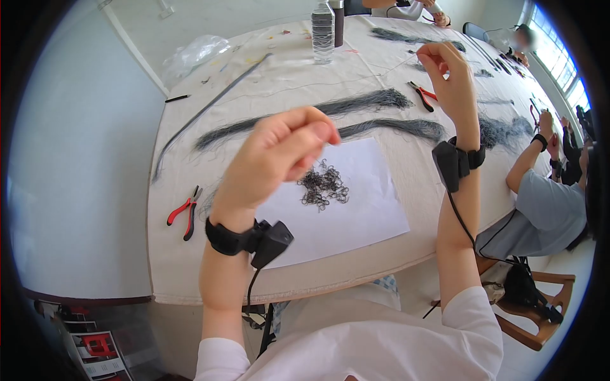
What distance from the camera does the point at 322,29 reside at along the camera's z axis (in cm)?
37.7

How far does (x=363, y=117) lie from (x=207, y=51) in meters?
0.597

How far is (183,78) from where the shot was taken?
0.528 m

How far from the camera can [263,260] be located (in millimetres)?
228

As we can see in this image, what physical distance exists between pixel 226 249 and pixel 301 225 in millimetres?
170

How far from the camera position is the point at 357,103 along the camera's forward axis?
1.368 ft

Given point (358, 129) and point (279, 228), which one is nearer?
point (279, 228)

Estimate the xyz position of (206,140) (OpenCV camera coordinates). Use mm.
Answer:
(-233, -121, 407)

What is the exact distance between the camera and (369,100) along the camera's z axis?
0.418 metres

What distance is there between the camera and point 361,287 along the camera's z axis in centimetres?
42.2

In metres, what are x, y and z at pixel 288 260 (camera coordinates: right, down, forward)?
(-0.027, 0.121, 0.323)

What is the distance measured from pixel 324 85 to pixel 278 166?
0.395 meters

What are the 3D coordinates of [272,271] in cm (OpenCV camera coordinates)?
(-5.8, 14.3, 32.5)

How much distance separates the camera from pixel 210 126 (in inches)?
17.07

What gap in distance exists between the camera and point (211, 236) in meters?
0.191

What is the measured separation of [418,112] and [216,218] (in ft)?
1.609

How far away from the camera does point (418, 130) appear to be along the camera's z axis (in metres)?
0.383

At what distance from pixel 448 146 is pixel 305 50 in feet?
1.807

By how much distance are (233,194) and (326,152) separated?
26.0 cm
